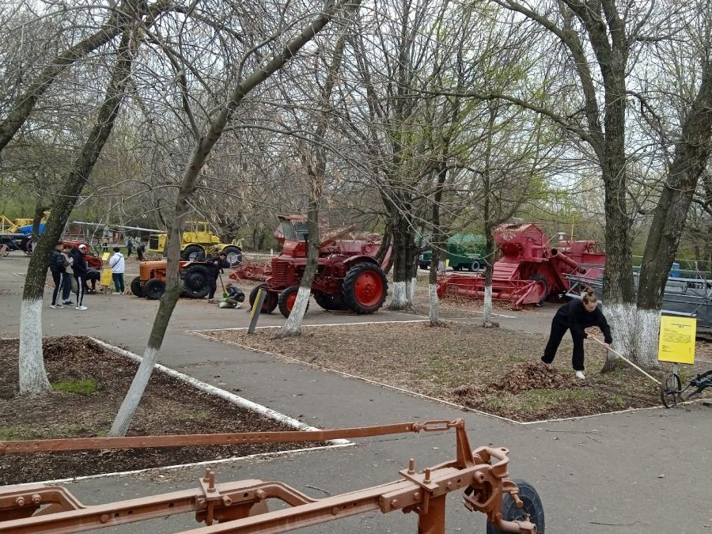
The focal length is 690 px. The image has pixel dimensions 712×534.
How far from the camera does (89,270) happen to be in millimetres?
21656

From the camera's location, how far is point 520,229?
76.9ft

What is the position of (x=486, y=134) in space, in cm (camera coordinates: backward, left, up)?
(-1171, -222, 226)

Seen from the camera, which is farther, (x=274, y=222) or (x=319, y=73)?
(x=274, y=222)

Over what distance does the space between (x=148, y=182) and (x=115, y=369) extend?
386cm

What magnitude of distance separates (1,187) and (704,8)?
51.7 ft

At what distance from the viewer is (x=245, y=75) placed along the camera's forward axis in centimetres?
670

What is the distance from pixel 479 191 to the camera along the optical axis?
14586 mm

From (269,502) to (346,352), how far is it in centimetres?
752

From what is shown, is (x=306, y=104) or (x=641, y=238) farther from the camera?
(x=641, y=238)

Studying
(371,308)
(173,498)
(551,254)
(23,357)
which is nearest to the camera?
(173,498)

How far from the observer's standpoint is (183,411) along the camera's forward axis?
763cm

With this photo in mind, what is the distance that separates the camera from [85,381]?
29.3 feet

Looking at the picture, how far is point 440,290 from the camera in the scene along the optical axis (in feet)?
79.8

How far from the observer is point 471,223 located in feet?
52.0

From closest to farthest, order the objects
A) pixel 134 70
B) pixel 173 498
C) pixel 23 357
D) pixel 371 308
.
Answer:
pixel 173 498 < pixel 134 70 < pixel 23 357 < pixel 371 308

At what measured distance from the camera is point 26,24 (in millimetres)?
6677

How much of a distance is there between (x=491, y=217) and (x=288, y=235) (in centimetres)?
613

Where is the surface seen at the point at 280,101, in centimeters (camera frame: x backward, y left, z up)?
(-661, 71, 157)

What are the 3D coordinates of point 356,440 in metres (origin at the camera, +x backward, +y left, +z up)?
(-6.63, -0.01, -1.66)

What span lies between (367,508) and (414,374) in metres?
7.18

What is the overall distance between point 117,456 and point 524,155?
9654mm
